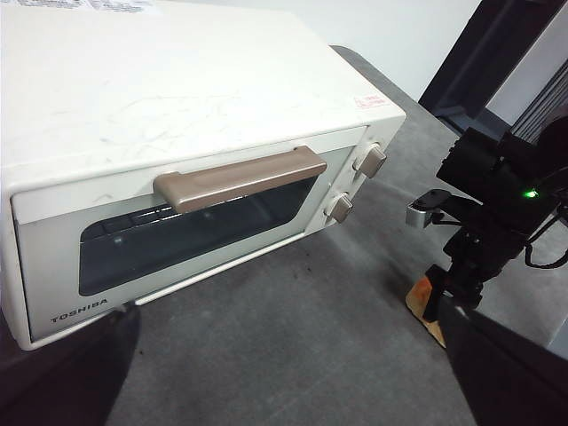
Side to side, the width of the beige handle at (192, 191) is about 2.5 centimeters.
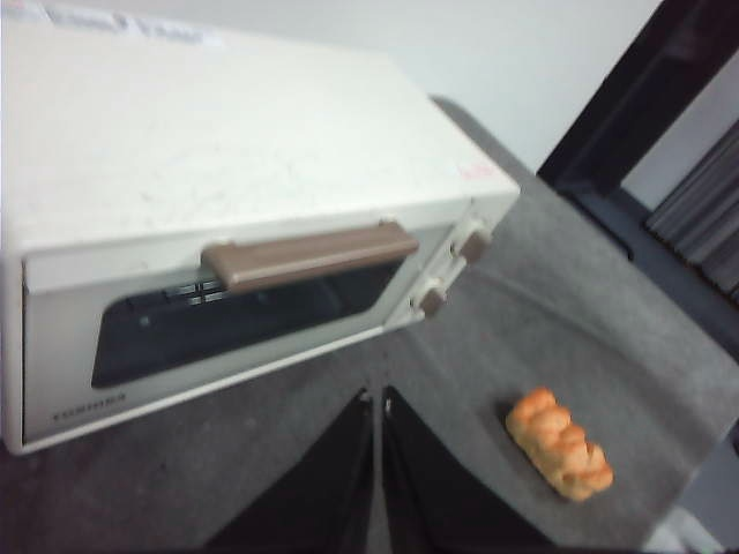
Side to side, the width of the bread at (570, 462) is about 5.6 centimeters.
